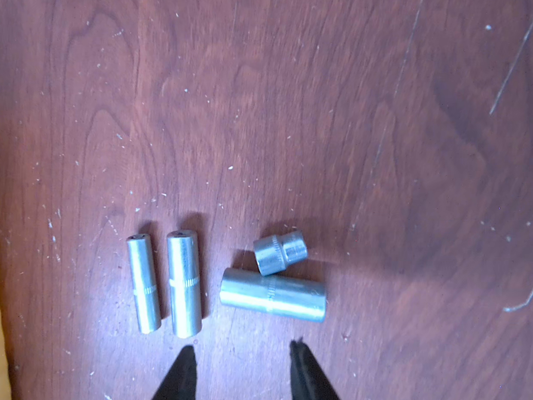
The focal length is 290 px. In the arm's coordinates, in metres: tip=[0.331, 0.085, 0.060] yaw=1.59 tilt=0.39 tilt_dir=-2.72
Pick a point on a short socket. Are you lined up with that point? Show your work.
Short socket: at (279, 251)
Where the gripper would land: (264, 312)
Gap right in the picture ≈ 0.006 m
Gap up in the picture ≈ 0.026 m
Picture right, in the arm's axes = (cos(yaw), sin(yaw)) = (cos(1.59), sin(1.59)) = (-0.019, 1.000)
Picture up, in the arm's axes = (-sin(yaw), cos(yaw)) = (-1.000, -0.019)
Move = gap right × picture right + gap up × picture up = 0.006 × (-0.019, 1.000) + 0.026 × (-1.000, -0.019) = (-0.026, 0.006) m
Target = tip + move = (0.331, 0.085) + (-0.026, 0.006) = (0.305, 0.091) m
Distance to move = √((-0.026)² + 0.006²) = 0.027 m
Lined up (within 0.02 m)? 0.027 ≥ 0.02, so no
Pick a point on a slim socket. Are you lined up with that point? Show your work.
Slim socket: at (139, 242)
Where the gripper would land: (264, 312)
Gap right in the picture ≈ -0.063 m
Gap up in the picture ≈ 0.025 m
Picture right, in the arm's axes = (cos(yaw), sin(yaw)) = (cos(1.59), sin(1.59)) = (-0.019, 1.000)
Picture up, in the arm's axes = (-sin(yaw), cos(yaw)) = (-1.000, -0.019)
Move = gap right × picture right + gap up × picture up = -0.063 × (-0.019, 1.000) + 0.025 × (-1.000, -0.019) = (-0.024, -0.063) m
Target = tip + move = (0.331, 0.085) + (-0.024, -0.063) = (0.307, 0.022) m
Distance to move = √((-0.024)² + (-0.063)²) = 0.067 m
Lined up (within 0.02 m)? 0.067 ≥ 0.02, so no
